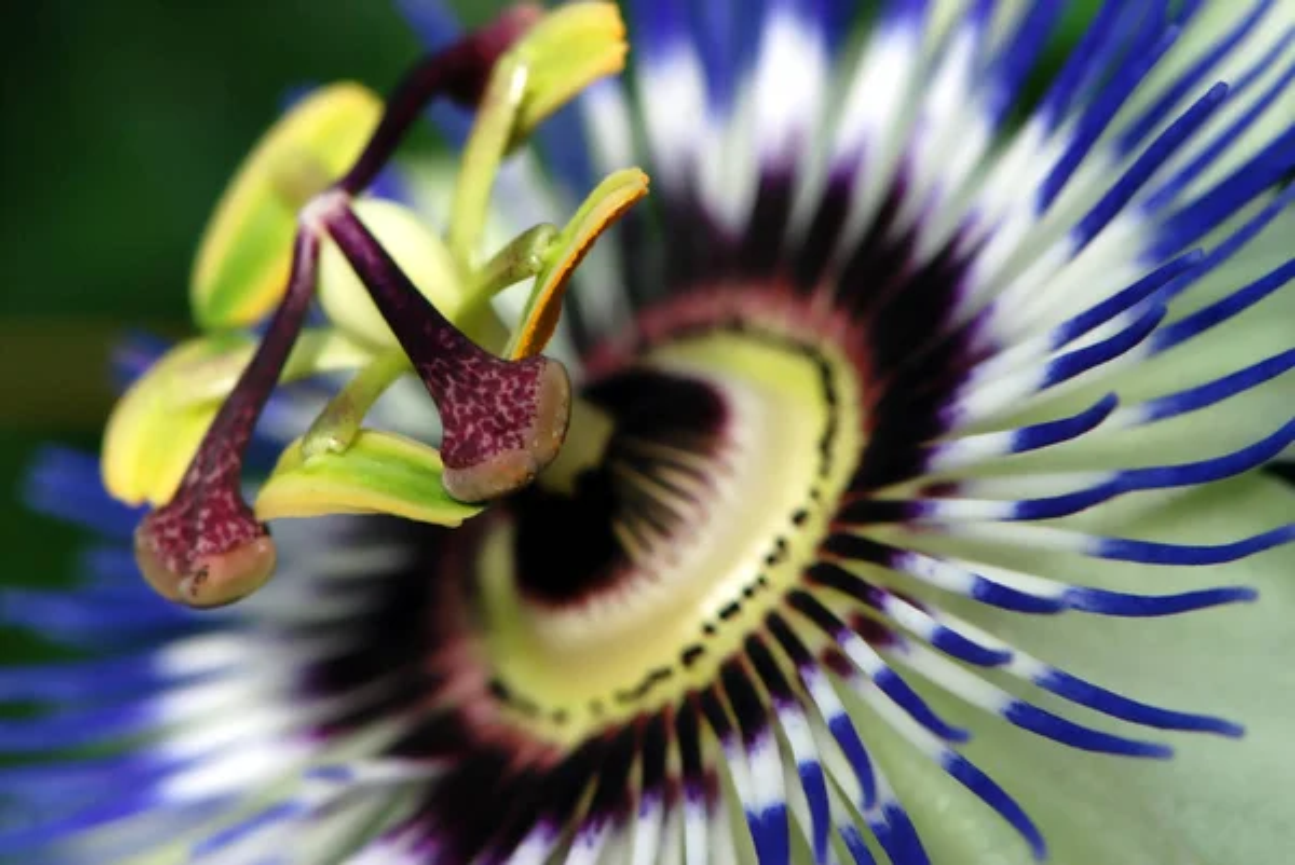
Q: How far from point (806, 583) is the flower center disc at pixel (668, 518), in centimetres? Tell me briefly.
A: Approximately 0.9 centimetres.
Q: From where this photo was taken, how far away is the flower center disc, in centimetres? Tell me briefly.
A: Maybe 10.3 centimetres.
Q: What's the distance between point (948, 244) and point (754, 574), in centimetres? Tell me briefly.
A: About 1.4 centimetres.
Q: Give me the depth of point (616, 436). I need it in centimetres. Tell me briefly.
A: 10.5 centimetres from the camera.
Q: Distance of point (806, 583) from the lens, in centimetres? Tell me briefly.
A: Around 9.6 centimetres.
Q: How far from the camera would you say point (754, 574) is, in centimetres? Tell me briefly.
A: 9.9 centimetres.
